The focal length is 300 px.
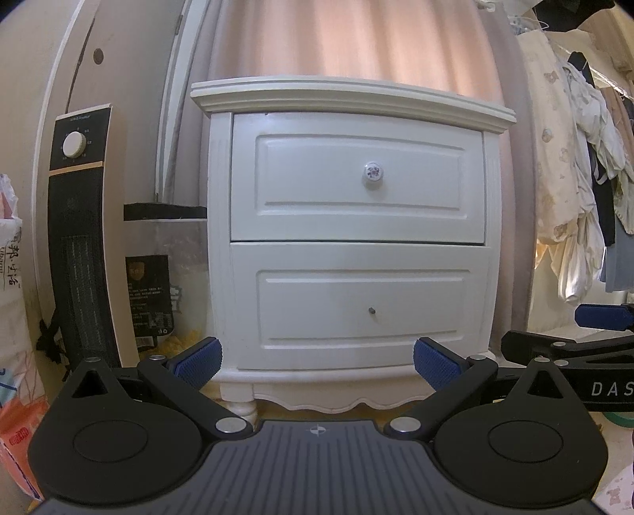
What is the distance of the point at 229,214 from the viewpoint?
15.87 inches

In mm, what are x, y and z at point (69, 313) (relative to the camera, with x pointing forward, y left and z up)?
(324, 371, -66)

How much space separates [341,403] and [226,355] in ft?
0.673

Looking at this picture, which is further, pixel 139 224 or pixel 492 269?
pixel 139 224

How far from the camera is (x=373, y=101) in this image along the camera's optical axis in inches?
14.69

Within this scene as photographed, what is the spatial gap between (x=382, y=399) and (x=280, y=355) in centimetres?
19.4

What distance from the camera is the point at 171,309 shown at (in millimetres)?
558

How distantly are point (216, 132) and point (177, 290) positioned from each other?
344 mm

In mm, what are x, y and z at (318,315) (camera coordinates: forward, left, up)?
(423, -1, -67)

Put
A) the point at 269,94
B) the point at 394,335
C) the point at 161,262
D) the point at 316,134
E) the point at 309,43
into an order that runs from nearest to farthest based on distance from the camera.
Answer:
the point at 269,94
the point at 316,134
the point at 394,335
the point at 161,262
the point at 309,43

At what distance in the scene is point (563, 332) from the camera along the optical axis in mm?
1113

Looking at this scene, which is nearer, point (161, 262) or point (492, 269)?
point (492, 269)

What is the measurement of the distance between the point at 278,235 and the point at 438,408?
0.370 m

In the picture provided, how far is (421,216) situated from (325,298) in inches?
7.53

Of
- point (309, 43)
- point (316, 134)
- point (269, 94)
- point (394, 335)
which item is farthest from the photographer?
point (309, 43)

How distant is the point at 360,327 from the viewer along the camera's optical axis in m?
0.429

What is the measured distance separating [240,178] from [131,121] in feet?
1.874

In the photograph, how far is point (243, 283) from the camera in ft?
1.348

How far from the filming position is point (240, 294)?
413mm

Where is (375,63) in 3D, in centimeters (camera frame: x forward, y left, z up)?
(80.7, -19.2, 68.9)

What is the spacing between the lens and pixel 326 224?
0.417 metres

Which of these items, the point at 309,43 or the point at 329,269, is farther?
the point at 309,43

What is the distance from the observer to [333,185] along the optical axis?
1.345 feet
